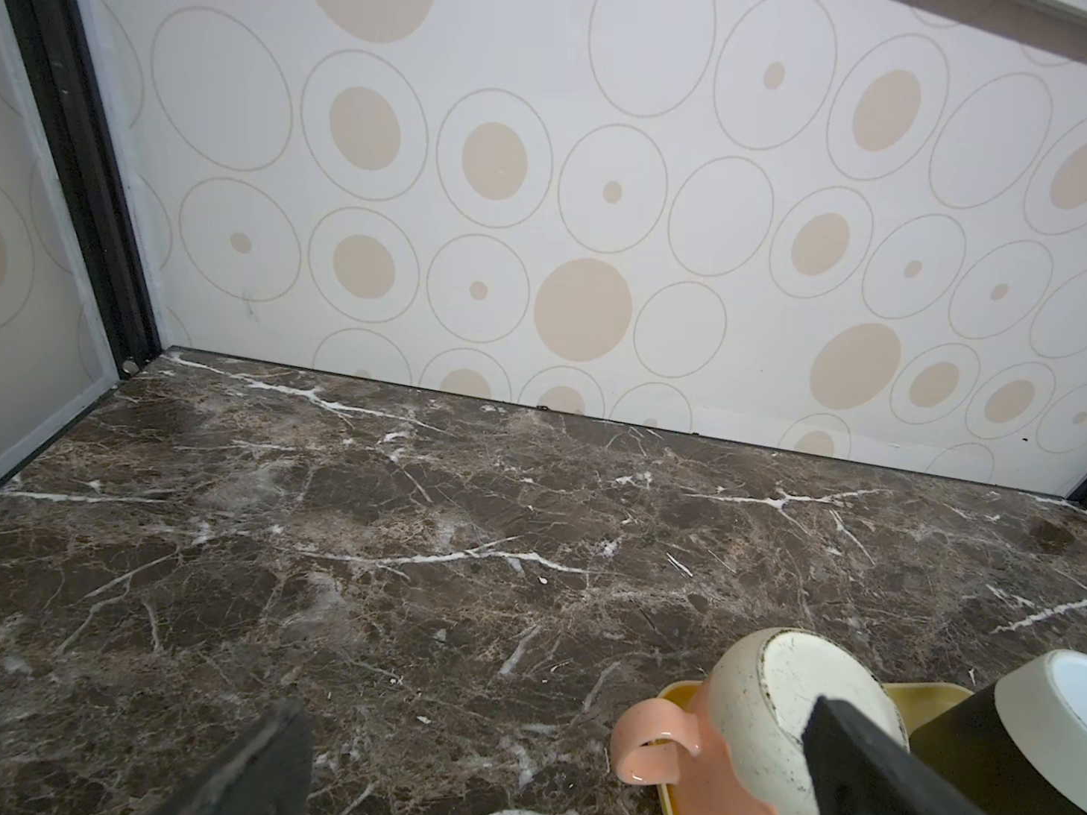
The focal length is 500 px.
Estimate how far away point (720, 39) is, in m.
0.41
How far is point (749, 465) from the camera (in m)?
0.56
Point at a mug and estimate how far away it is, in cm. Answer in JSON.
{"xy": [727, 759], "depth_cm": 21.9}
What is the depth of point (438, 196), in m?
0.47
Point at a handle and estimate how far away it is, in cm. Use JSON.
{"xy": [643, 762], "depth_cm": 25.0}
